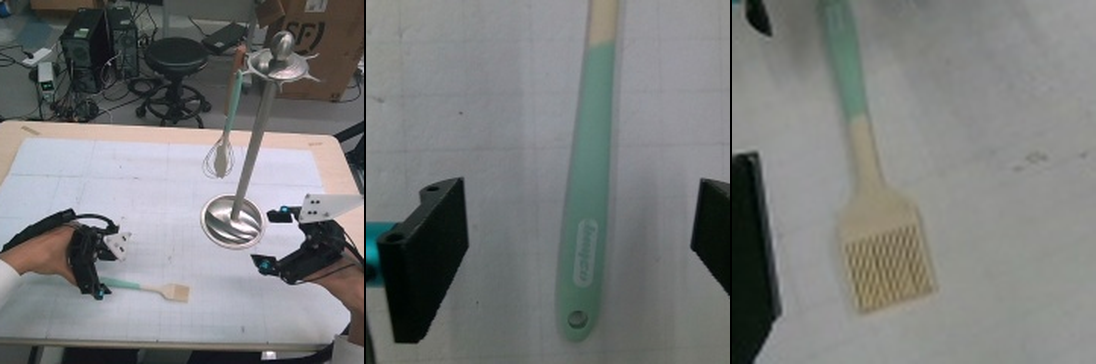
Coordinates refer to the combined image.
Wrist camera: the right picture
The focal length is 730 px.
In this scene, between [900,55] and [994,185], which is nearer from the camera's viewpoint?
[994,185]

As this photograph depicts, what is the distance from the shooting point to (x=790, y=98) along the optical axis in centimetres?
36.7

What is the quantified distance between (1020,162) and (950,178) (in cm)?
3.1

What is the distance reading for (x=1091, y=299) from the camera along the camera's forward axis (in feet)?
0.87

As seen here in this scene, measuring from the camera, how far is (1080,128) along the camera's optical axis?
12.51 inches

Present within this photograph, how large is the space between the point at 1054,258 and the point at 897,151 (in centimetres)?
9.1

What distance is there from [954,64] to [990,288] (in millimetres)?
128

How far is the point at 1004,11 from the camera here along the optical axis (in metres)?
0.38

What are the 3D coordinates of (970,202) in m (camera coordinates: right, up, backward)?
(0.025, -0.008, -0.305)

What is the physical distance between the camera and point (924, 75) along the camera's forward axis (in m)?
0.36

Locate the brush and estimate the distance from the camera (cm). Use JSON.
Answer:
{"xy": [870, 165], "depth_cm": 32.9}

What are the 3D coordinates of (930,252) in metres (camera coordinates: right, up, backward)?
(0.008, -0.028, -0.295)

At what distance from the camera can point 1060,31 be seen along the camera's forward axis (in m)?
0.36

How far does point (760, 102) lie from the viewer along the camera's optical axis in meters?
0.37

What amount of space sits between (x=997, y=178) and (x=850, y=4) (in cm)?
15.1

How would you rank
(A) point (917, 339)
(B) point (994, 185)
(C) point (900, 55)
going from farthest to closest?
(C) point (900, 55) > (B) point (994, 185) > (A) point (917, 339)

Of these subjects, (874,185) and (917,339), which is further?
(874,185)

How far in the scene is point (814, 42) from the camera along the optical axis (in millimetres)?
390
